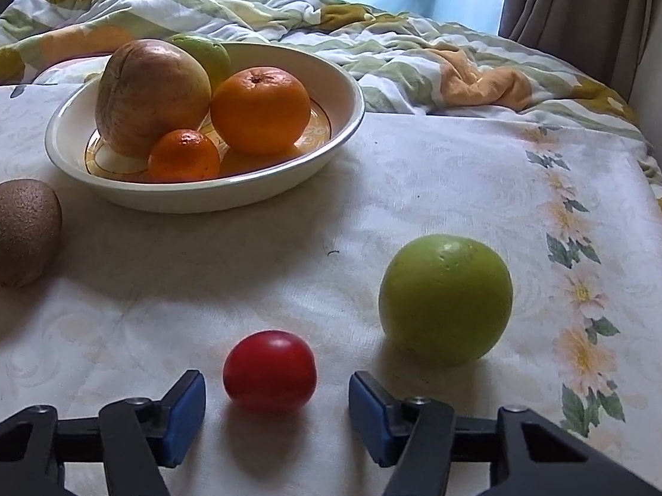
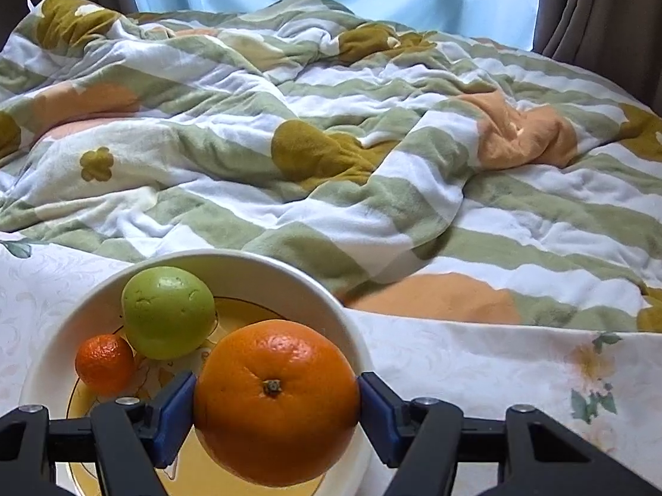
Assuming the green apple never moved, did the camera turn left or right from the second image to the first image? left
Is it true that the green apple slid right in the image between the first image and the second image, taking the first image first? no
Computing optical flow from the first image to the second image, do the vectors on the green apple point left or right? left
